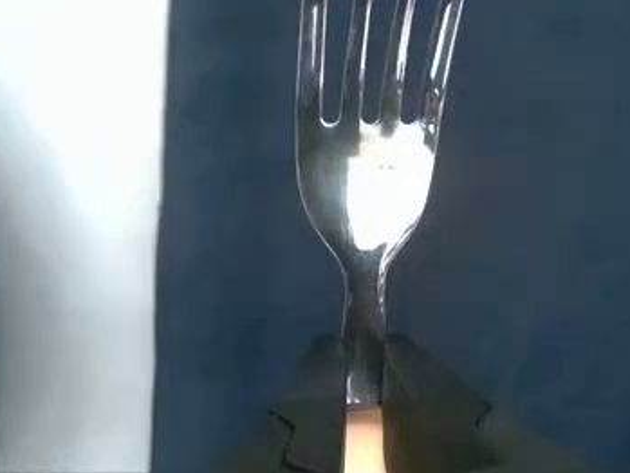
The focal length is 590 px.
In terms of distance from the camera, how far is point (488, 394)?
0.13m

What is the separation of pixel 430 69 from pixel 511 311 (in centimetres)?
5.2

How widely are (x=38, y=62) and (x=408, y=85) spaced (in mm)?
83

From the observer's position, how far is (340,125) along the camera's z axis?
107mm

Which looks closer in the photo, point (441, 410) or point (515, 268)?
point (441, 410)

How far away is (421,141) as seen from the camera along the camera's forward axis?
0.11m

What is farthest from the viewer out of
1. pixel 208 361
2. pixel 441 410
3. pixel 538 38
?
pixel 208 361

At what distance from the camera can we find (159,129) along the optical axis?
5.12 inches

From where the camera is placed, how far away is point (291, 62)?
4.75 inches

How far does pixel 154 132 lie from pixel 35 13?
3.7 centimetres

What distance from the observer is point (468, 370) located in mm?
127

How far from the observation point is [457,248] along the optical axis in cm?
12.3

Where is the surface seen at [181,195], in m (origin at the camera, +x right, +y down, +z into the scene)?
(-0.030, -0.009, 0.130)

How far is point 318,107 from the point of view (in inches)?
4.23

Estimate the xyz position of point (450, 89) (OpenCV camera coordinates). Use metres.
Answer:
(0.027, -0.029, 0.117)

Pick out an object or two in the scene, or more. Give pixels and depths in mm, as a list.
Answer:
- orange-handled fork (370, 163): 106 mm
- napkin (585, 197): 118 mm

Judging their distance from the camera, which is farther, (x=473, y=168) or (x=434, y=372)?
(x=473, y=168)
